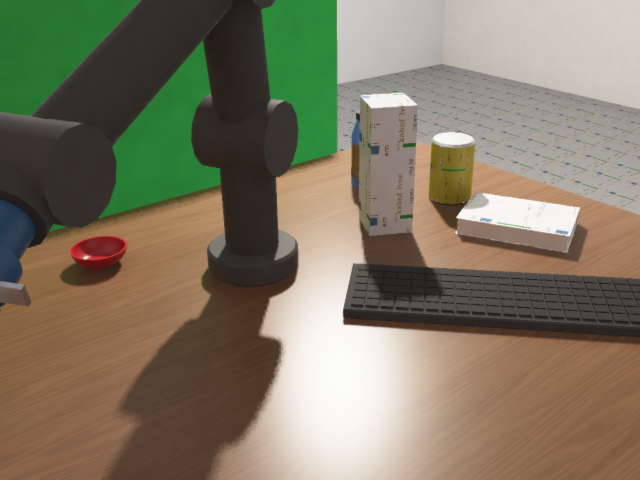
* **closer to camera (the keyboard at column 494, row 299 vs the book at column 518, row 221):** the keyboard
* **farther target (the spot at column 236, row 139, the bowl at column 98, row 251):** the bowl at column 98, row 251
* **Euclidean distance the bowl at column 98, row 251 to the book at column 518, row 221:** 25.3 inches
